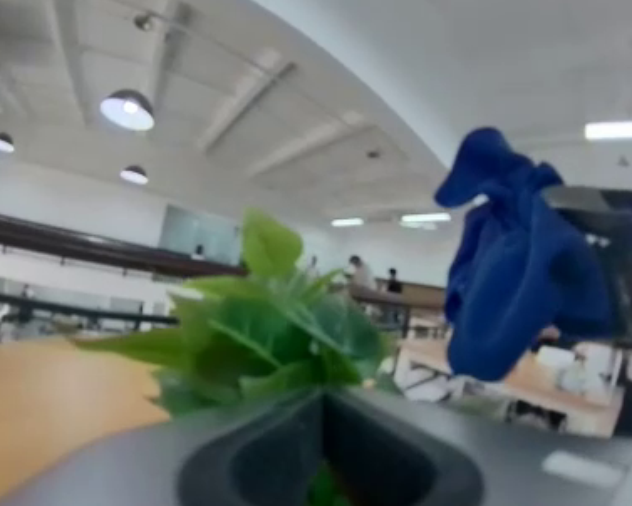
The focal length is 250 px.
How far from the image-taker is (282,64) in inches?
119.20

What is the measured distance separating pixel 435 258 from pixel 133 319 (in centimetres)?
660.8

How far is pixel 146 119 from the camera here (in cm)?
197.3

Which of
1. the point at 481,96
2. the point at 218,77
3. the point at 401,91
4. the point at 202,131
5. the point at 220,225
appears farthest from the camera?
the point at 220,225

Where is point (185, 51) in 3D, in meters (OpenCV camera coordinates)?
(-1.879, -2.929, 2.858)

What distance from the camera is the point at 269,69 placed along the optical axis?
3.146 m

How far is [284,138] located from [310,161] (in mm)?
809

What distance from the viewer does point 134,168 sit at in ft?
13.600

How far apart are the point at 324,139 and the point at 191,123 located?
116.21 inches

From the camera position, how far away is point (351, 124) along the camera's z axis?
161.31 inches

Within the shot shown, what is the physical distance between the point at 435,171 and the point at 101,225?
659.3cm

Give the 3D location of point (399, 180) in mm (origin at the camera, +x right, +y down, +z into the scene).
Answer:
(1866, -1643, 5373)

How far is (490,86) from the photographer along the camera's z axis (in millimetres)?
2463

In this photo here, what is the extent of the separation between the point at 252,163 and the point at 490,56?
18.483ft

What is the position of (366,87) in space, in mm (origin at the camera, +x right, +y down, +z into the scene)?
(301, -1007, 1367)

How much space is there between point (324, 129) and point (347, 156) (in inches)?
31.26

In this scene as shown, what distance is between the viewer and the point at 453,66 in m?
2.217

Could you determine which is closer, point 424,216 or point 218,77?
point 218,77

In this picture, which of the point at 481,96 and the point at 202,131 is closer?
the point at 481,96

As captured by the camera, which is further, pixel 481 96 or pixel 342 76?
pixel 481 96

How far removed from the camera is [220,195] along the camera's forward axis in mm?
6616

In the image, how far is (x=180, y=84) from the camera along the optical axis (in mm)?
3615

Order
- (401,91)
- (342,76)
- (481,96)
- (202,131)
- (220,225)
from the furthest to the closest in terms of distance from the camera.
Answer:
(220,225)
(202,131)
(481,96)
(401,91)
(342,76)
